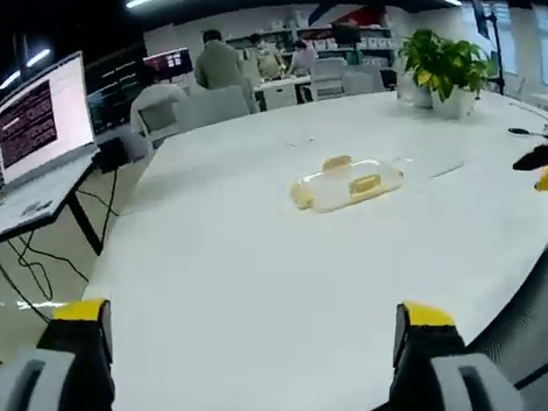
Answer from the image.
Query: Let me know the depth of the white table near <236, 287>. A rough figure will do.
Result: about 270 mm
Query: Point to a stand, then give the depth in mm.
Result: <85, 224>, 559 mm
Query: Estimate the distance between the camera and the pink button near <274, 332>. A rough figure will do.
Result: no pink button in view
Query: Range to the potted plant near <447, 65>? A rough figure will do.
Result: about 567 mm
Query: Estimate, in the real 3D scene, the distance from point <137, 261> to point <290, 23>. A rough figure will do.
Result: about 6420 mm
